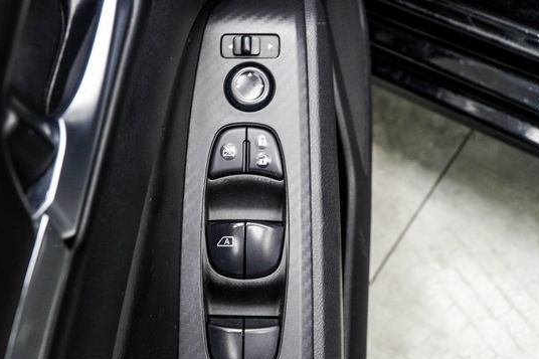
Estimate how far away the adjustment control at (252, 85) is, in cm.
41.2
